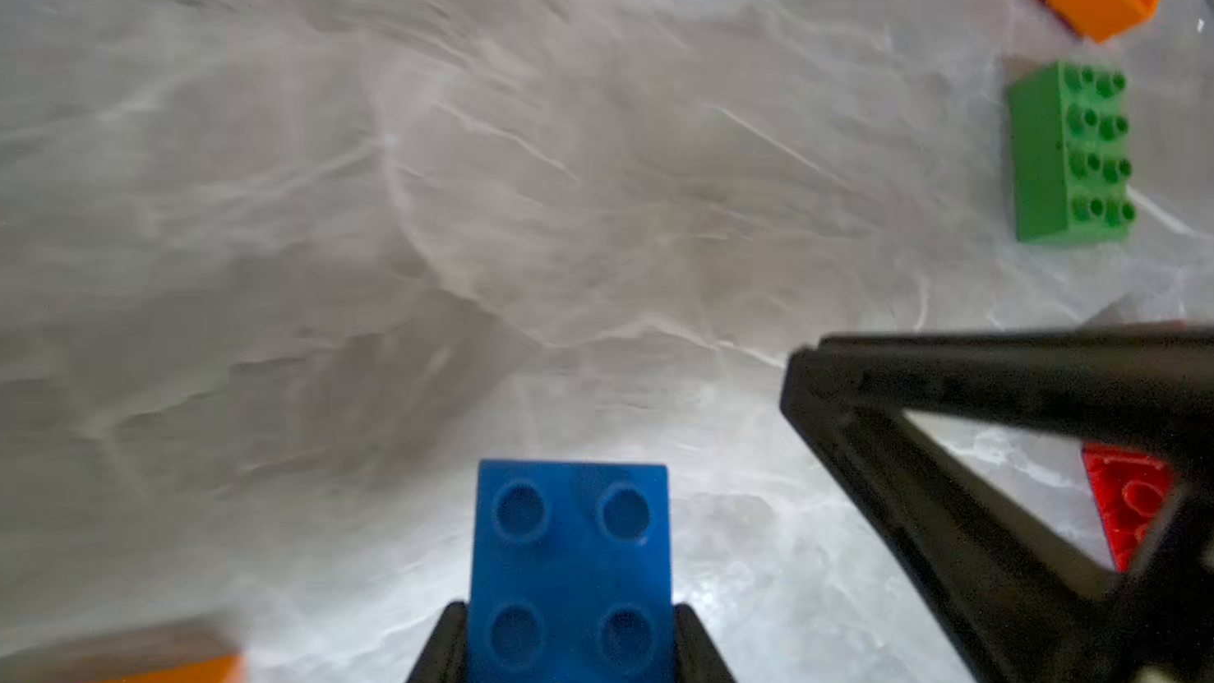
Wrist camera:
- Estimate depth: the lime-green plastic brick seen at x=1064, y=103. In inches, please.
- 8.4 inches.
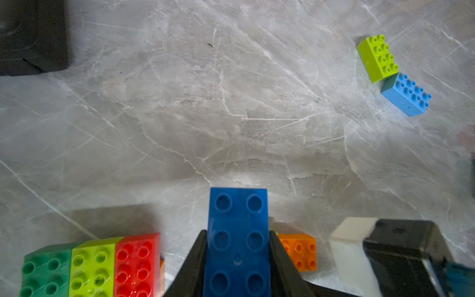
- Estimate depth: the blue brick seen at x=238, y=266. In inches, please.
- 3.1 inches.
